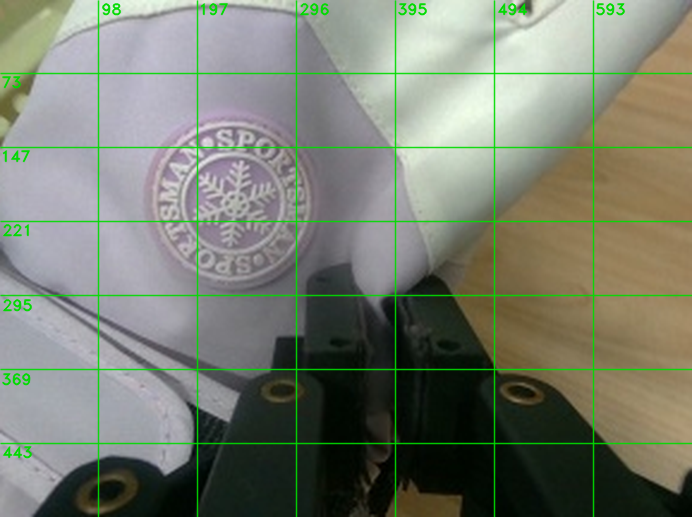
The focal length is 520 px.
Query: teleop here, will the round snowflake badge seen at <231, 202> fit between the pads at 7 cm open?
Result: yes
